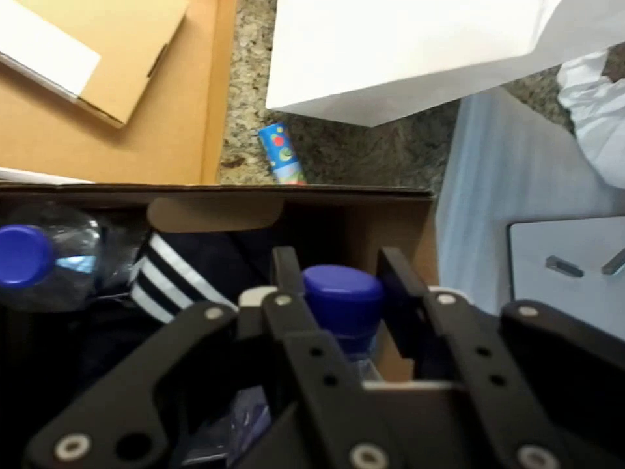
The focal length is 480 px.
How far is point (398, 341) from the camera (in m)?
0.147
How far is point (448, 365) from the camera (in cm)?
10.3
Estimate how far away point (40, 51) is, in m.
0.460
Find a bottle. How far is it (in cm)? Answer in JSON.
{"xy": [56, 255], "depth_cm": 23.3}
